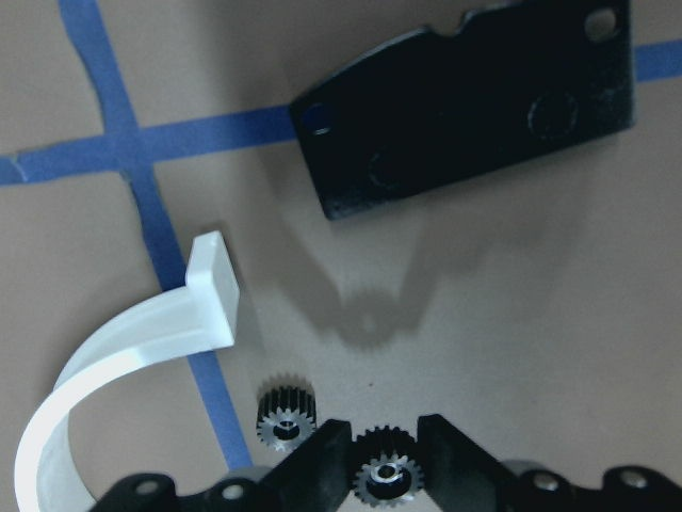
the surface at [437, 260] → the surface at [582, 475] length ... 129 millimetres
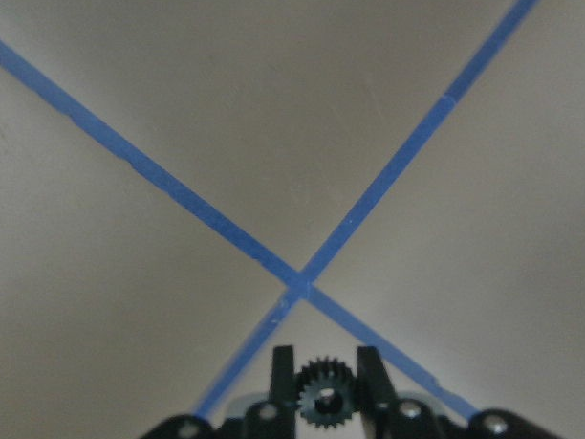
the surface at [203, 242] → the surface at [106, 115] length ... 83 millimetres
